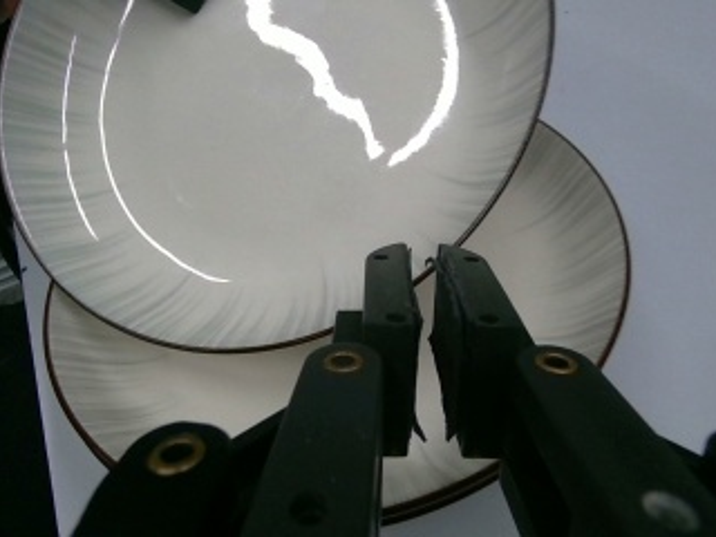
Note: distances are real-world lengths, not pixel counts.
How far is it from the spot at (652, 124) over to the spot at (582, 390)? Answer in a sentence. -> My estimate is 23 cm.
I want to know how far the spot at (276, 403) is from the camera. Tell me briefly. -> Roughly 16 cm.
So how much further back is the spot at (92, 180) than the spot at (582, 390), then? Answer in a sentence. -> It's 12 cm farther away.
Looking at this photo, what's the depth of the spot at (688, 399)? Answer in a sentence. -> That's 15 cm.
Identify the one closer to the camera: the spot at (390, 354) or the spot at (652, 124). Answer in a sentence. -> The spot at (390, 354) is closest.
